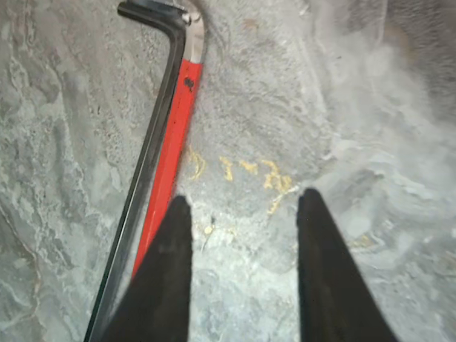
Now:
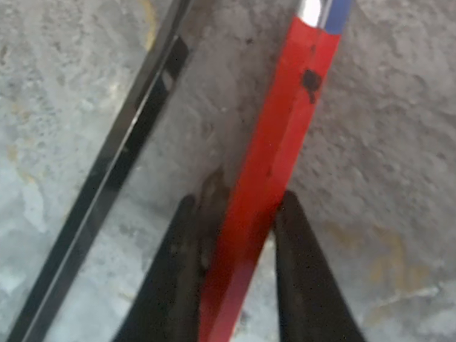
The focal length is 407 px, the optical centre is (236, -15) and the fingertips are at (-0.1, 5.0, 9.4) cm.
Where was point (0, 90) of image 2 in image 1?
[98, 126]
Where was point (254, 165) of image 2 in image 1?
[173, 130]
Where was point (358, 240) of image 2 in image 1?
[256, 167]
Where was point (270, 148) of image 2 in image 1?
[177, 120]
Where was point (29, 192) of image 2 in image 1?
[113, 172]
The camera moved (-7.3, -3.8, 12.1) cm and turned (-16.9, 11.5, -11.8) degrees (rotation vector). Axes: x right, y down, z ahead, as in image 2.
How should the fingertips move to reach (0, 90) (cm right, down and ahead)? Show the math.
In image 1: (98, 126)
Lens distortion: small, but non-square pixels can throw off triangulation
Estimated depth ≈ 9.7 cm
Right of the camera ≈ -5.6 cm
Down from the camera ≈ 2.3 cm
From the fingertips = (right, down, depth) - fingertips = (-5.6, 2.3, 9.7) - (-0.1, 5.0, 9.4) = (-5.5, -2.7, 0.3) cm
Between the fingers? no
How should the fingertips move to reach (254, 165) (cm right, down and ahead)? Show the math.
In image 1: (173, 130)
Lens distortion: small
With the camera's turn undone = (173, 130) rotated by (16.9, -11.5, 11.8) degrees = (75, -15)
Disparity in y = -15 - 165 = -180 px
Pixels from centre = -15 - (-15) = 0 px
Depth = (focal length × move down - pixels from centre × move ahead) / disparity = (407 × (-3.8) - 0 × 12.1) / (-180) = (-1546.6 - 0) / (-180) = -1546.6 / (-180) = 8.6 cm
Right of the camera ≈ 0.4 cm
Down from the camera ≈ 3.6 cm
From the fingertips = (right, down, depth) - fingertips = (0.4, 3.6, 8.6) - (-0.1, 5.0, 9.4) = (0.5, -1.4, -0.8) cm
Between the fingers? maybe
